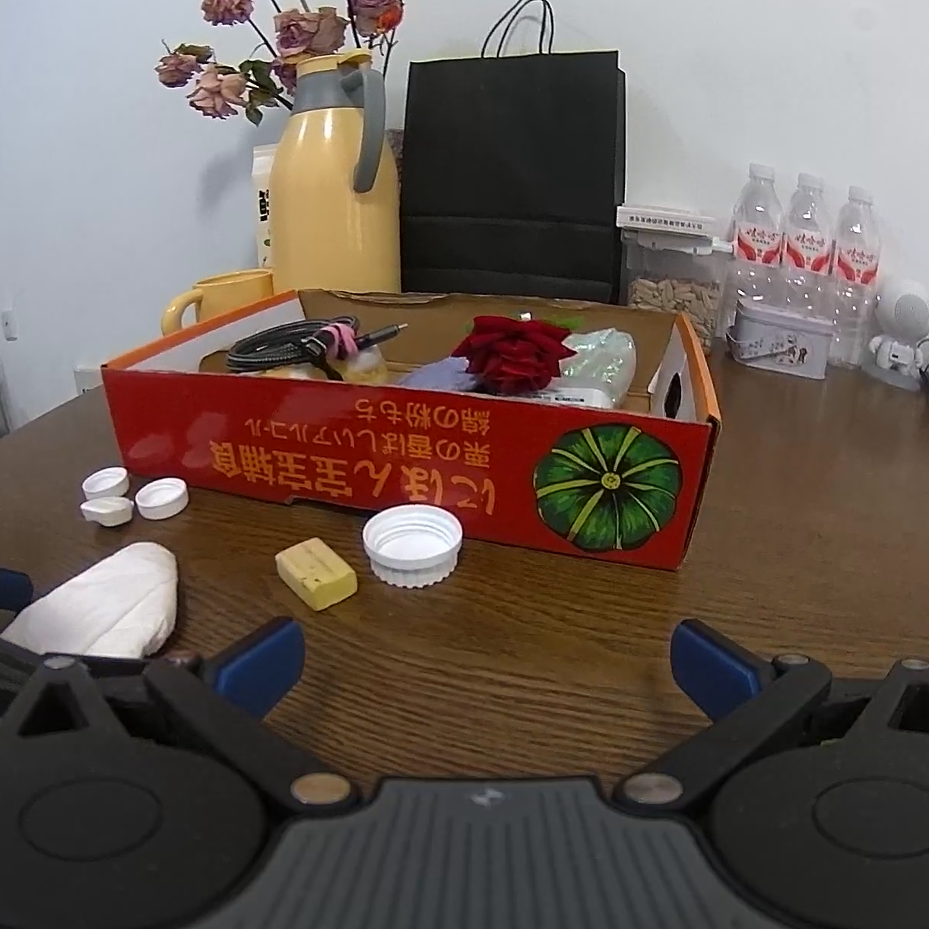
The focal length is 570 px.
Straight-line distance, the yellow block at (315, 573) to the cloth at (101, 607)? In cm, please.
9.1 cm
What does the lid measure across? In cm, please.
3.9 cm
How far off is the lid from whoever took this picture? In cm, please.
22.1 cm
